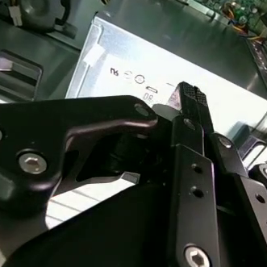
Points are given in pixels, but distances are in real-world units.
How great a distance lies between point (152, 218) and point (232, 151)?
5.4cm

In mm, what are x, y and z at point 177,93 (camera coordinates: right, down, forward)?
(21, -20, 154)

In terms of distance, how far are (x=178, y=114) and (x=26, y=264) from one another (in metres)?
0.093

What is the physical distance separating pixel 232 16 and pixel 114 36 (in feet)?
0.546

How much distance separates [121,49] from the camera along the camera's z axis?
20.1cm

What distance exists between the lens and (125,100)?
4.57 inches

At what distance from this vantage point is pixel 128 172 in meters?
0.118

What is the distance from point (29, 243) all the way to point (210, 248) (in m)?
0.037

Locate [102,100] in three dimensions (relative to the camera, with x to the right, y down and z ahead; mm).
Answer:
(-10, -11, 110)

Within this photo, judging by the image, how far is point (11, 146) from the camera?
7.7 centimetres

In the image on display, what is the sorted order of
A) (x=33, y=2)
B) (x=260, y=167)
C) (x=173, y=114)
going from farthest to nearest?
1. (x=33, y=2)
2. (x=173, y=114)
3. (x=260, y=167)

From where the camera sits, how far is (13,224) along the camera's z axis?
0.237 feet

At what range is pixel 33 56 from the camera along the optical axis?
1.058 feet

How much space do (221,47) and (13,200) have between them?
22.2 centimetres

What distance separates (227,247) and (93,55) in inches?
6.18

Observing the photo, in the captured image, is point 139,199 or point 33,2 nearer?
point 139,199

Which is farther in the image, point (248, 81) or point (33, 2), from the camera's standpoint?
point (33, 2)

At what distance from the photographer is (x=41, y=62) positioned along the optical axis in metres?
0.320

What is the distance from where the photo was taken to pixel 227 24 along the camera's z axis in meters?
0.313

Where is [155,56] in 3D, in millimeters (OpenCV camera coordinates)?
(14, -49, 200)

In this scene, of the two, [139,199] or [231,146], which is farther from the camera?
[231,146]

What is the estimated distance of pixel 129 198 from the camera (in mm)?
84

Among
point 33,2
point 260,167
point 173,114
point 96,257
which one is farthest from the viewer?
point 33,2
